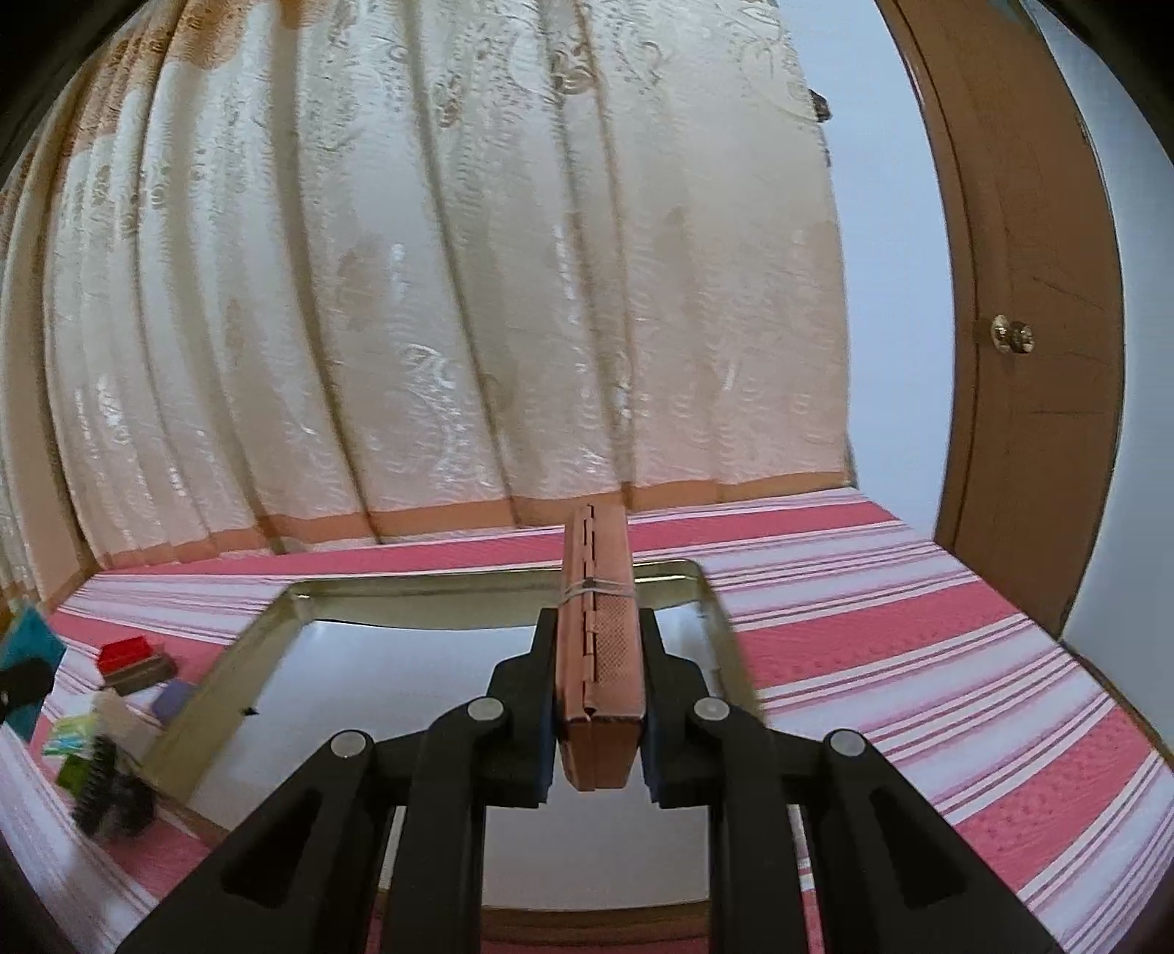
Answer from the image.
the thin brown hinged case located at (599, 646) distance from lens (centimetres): 8.9
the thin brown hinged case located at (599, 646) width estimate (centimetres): 1.8
